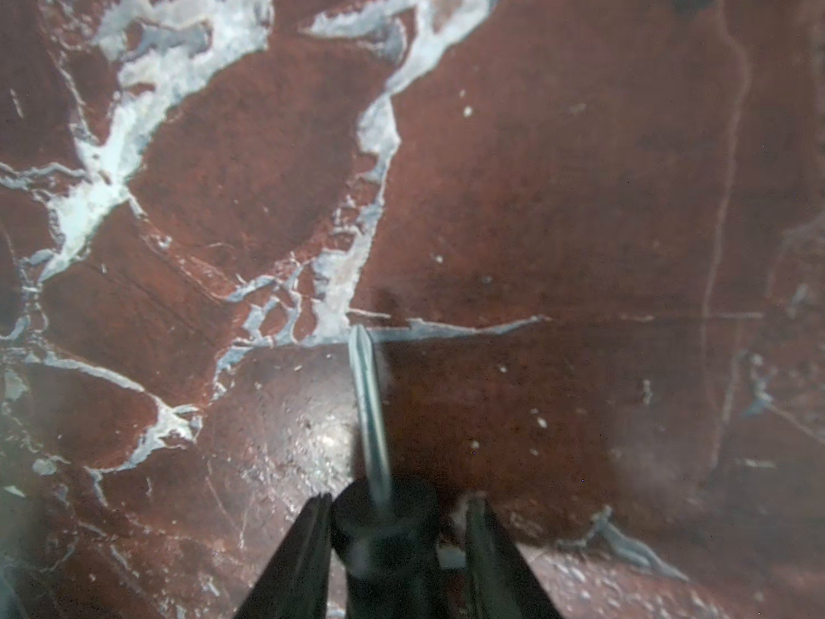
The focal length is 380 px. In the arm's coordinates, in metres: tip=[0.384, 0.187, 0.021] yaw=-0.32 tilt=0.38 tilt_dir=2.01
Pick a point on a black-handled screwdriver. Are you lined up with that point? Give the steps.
Black-handled screwdriver: pixel (371, 414)
Where the gripper would land: (396, 517)
Offset right in the image ≈ -0.006 m
Offset up in the image ≈ 0.028 m
Image right, in the arm's axes = (cos(yaw), sin(yaw)) = (cos(-0.32), sin(-0.32)) = (0.949, -0.315)
Image up, in the arm's axes = (-sin(yaw), cos(yaw)) = (0.315, 0.949)
Move = offset right · image right + offset up · image up = -0.006 · (0.949, -0.315) + 0.028 · (0.315, 0.949) = (0.003, 0.028) m
Target = tip + move = (0.384, 0.187) + (0.003, 0.028) = (0.387, 0.215) m
Length of the move = √(0.003² + 0.028²) = 0.028 m
Lined up (within 0.02 m)? 0.028 ≥ 0.02, so no
